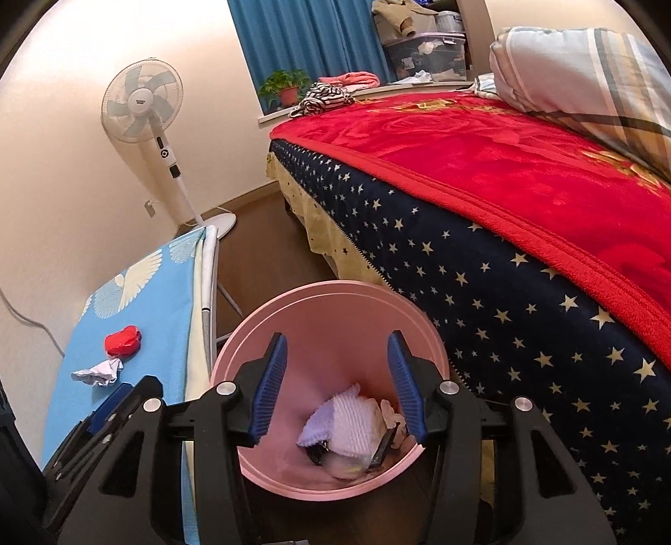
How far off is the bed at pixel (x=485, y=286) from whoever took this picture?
14.5 cm
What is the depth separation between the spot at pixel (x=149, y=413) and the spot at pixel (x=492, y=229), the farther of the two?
8.1 cm
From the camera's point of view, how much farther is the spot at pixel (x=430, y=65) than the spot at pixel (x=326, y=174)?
111.3 cm
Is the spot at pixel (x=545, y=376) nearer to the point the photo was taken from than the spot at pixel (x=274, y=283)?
yes
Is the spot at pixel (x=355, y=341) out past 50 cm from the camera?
no
